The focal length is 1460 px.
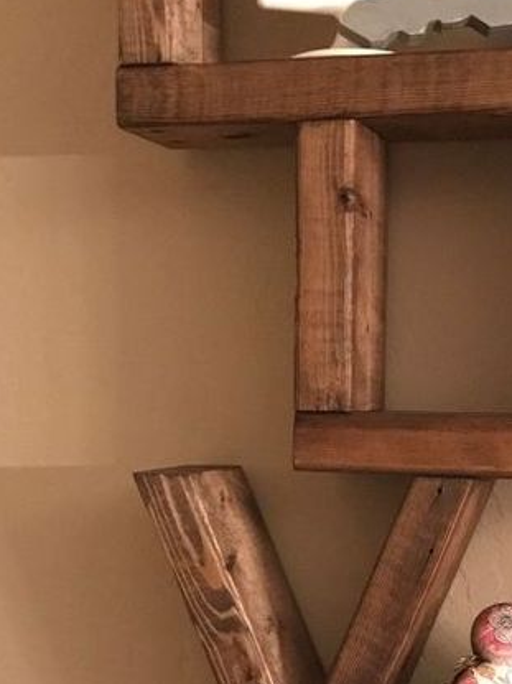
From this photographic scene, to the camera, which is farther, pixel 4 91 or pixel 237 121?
pixel 4 91

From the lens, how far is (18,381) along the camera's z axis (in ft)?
3.97

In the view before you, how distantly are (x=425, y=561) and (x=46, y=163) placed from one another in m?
0.46

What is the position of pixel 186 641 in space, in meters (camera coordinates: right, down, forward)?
(-0.06, 0.24, 1.15)

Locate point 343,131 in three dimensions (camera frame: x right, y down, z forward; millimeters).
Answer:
(60, -142, 1002)

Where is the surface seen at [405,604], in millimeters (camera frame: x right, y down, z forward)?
(103, 181, 995)

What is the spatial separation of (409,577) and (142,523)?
0.26 m

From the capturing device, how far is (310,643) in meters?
1.10

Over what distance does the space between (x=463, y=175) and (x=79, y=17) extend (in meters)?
0.34

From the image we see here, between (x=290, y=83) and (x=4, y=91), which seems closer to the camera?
(x=290, y=83)

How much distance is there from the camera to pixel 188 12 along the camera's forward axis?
3.54ft

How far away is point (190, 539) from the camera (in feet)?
3.35

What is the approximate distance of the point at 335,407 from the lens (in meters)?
1.00

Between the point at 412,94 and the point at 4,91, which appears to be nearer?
the point at 412,94

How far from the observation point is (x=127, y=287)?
1181 millimetres

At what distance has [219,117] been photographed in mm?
1035

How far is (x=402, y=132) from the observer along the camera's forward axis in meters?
1.06

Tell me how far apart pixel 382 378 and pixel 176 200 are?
218 millimetres

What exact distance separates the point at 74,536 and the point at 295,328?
27cm

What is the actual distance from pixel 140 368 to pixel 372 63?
1.05ft

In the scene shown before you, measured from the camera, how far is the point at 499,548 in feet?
3.54
